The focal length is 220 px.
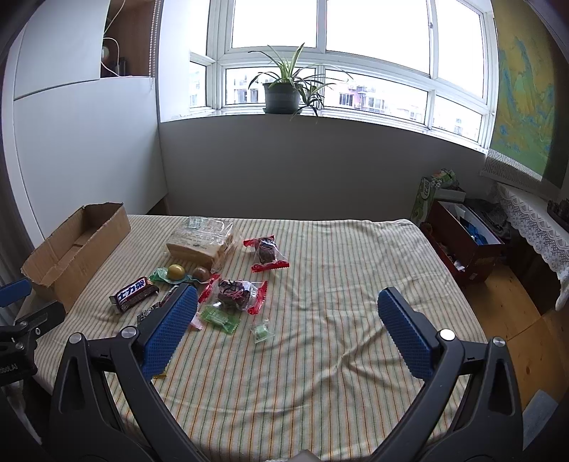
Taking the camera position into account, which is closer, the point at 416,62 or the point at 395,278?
the point at 395,278

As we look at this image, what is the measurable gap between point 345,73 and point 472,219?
1138mm

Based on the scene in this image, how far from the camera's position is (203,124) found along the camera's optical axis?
0.719 meters

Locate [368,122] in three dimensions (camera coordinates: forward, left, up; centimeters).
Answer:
(70.0, -30.2, 37.6)

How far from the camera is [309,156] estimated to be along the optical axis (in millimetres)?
780

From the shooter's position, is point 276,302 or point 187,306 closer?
point 187,306

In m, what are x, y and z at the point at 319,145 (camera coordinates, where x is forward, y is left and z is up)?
(0.757, -0.121, 0.289)

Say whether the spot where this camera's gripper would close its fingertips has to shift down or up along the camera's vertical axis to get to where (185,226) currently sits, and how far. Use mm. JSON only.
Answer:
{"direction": "up", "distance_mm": 33}

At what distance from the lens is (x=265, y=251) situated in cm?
32.0

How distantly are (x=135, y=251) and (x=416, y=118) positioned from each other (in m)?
1.831

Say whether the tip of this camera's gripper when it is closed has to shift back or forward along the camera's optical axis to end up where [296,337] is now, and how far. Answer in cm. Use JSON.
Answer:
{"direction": "forward", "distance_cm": 9.9}

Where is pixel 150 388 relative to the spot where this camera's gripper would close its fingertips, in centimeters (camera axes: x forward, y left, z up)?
(-9.1, 3.9, -0.9)

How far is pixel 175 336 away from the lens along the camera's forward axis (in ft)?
0.248

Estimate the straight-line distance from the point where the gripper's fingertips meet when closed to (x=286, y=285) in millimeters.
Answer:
179

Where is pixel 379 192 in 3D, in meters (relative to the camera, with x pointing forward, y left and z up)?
(0.844, -0.387, 0.133)

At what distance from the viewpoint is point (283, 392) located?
169 millimetres

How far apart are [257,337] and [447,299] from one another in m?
0.279

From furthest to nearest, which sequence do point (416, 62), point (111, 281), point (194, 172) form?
point (416, 62) > point (194, 172) > point (111, 281)

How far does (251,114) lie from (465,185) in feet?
3.353

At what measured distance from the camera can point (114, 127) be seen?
468mm

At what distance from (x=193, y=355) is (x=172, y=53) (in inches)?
41.86

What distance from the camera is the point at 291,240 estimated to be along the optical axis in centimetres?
38.9

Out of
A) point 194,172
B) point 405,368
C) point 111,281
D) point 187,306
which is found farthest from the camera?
point 194,172

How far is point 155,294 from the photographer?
0.267 meters

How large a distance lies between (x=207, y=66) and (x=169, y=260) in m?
1.413

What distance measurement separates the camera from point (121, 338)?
0.177 ft
